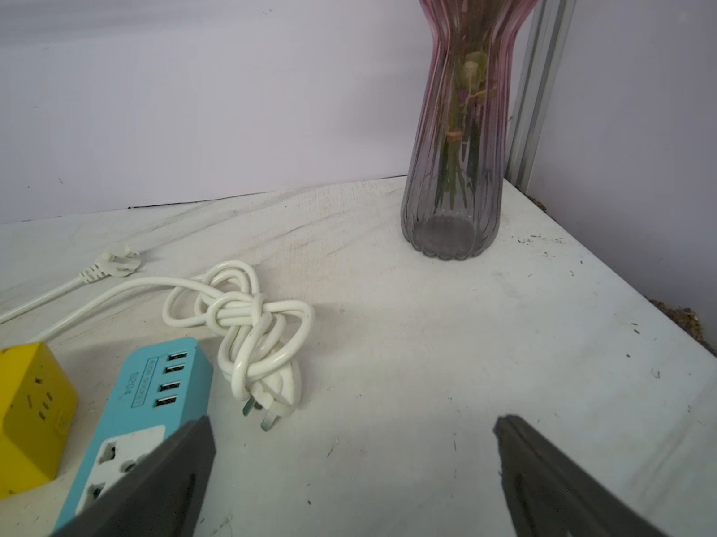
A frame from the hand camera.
Check whether the distance from the camera to point column 377, row 160 exceeds 60 cm. Return JSON.
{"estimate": false}
how far between point column 377, row 160 and point column 578, row 125
Answer in centimetres. Return JSON.
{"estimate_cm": 25.3}
Give me the direct distance from point column 602, row 148 to point column 339, row 129. Answer in centimetres. Return JSON.
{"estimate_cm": 31.4}
How far from the camera would you say point column 578, row 125 is? Answer in centimetres. Return JSON.
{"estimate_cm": 36.6}
So how far is point column 53, row 119 from point column 671, row 422? Answer in centimetres. Return JSON.
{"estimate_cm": 66.7}
how much farther is point column 53, row 119 compared to point column 671, row 422
Answer in centimetres. Return JSON.
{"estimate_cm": 18.3}
When you look at this picture and think about how far things are from the camera, which would you say is nearer, point column 602, row 148 or point column 339, row 129? Return JSON.
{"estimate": "point column 602, row 148"}
Is distance camera to point column 235, row 27 smaller than 78 cm? Return JSON.
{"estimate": true}
